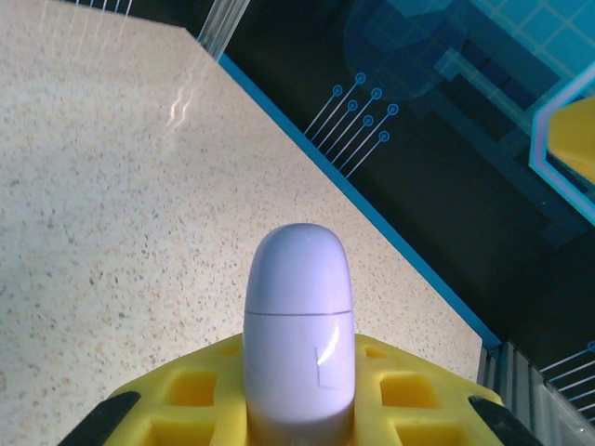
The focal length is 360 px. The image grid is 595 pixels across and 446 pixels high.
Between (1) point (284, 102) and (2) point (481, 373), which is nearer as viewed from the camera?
(2) point (481, 373)

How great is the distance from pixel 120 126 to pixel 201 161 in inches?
3.49

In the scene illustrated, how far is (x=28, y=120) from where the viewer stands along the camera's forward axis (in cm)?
30.8

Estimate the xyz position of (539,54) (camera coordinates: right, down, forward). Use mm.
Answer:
(306, -212, 452)

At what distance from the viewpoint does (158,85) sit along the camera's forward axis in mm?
463

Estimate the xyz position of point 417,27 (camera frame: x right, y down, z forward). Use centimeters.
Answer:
(17.3, -27.9, 51.4)

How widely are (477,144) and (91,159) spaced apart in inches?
19.05

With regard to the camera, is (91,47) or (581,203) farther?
(581,203)

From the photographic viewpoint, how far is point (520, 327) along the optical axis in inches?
21.38

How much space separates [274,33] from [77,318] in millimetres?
571

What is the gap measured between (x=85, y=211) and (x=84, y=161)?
0.191 ft

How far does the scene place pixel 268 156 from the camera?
506 mm

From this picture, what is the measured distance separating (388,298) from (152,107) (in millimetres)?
365

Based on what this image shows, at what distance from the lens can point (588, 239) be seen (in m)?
0.474

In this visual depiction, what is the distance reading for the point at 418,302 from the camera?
0.483 m

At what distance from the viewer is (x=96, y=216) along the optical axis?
0.284 metres

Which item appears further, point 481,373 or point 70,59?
point 481,373

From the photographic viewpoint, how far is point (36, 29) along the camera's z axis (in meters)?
0.395

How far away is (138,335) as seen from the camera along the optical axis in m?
0.243

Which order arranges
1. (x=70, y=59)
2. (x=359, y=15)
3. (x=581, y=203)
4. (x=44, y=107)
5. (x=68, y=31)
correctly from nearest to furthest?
(x=44, y=107)
(x=70, y=59)
(x=68, y=31)
(x=581, y=203)
(x=359, y=15)

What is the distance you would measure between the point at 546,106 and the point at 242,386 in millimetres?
547

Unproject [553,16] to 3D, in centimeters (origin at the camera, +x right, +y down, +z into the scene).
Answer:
(31.2, -25.1, 43.6)

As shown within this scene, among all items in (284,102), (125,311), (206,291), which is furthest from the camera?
(284,102)
